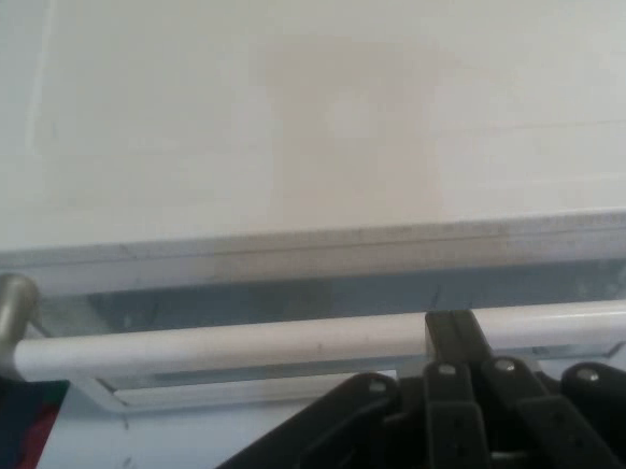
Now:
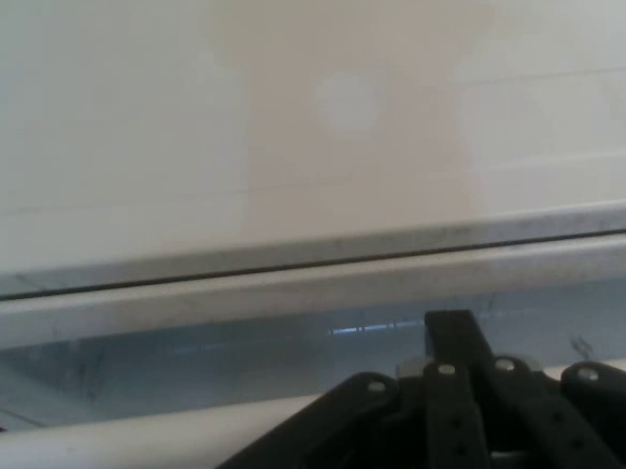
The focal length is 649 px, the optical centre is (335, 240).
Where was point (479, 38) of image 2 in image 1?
[427, 103]
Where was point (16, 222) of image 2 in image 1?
[121, 211]
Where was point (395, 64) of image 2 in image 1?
[370, 118]
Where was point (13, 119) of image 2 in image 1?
[118, 147]
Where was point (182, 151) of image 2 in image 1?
[227, 170]
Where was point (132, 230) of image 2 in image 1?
[193, 220]
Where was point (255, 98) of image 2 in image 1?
[276, 138]
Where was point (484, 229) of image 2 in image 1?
[421, 228]
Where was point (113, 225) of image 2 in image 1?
[181, 216]
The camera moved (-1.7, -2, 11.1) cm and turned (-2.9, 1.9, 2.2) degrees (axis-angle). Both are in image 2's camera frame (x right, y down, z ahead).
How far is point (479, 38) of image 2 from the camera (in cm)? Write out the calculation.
In image 1: (427, 103)
Lens distortion: small
Without the rotation = (427, 103) rotated by (2.9, -1.9, -2.2) degrees = (400, 66)
Shift in x = 400 - 479 = -79 px
Pixels from centre = 400 - 335 = 65 px
Depth = (focal length * move right - pixels from centre * move ahead) / shift = (649 * (-1.7) - 65 * 11.1) / (-79) = (-1103.3 - 721.5) / (-79) = -1824.8 / (-79) = 23.1 cm
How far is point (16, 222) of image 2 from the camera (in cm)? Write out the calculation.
In image 1: (121, 211)
Lens distortion: small
Without the rotation = (121, 211) rotated by (2.9, -1.9, -2.2) degrees = (95, 186)
Shift in x = 95 - 16 = 79 px
Pixels from centre = 95 - 335 = -240 px
Depth = (focal length * move right - pixels from centre * move ahead) / shift = (649 * (-1.7) - (-240) * 11.1) / 79 = (-1103.3 - (-2664)) / 79 = 1560.7 / 79 = 19.8 cm
